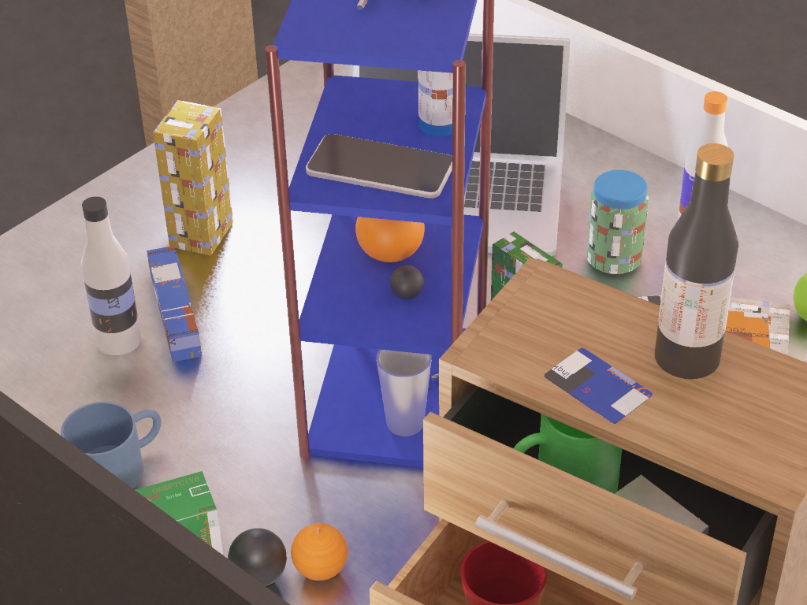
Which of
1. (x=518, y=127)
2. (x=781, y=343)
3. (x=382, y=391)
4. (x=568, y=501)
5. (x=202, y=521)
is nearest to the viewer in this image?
(x=568, y=501)

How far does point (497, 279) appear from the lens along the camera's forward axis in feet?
6.744

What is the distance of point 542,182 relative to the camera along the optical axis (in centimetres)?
238.3

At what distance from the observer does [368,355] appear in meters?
2.115

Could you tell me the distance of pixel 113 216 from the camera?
2.359 meters

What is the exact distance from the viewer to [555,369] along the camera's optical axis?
4.857 feet

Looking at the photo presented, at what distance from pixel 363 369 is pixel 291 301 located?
0.295 meters

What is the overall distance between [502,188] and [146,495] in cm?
78.3

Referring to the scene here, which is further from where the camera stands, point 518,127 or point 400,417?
point 518,127

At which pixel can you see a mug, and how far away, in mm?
(109,433), 2000 mm

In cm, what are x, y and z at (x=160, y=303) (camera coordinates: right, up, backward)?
(-32.3, -0.2, -215.4)

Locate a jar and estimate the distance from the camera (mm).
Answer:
[617, 221], 2177 mm

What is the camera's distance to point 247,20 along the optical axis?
3457 millimetres

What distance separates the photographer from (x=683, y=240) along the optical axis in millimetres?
1381

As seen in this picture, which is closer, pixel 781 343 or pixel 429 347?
pixel 429 347

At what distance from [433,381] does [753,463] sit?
734 mm

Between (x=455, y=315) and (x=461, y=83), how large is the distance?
0.308 metres

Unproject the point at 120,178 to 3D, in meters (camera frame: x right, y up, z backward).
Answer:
(-0.423, 0.186, -2.427)

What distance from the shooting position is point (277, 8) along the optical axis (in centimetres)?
392.9
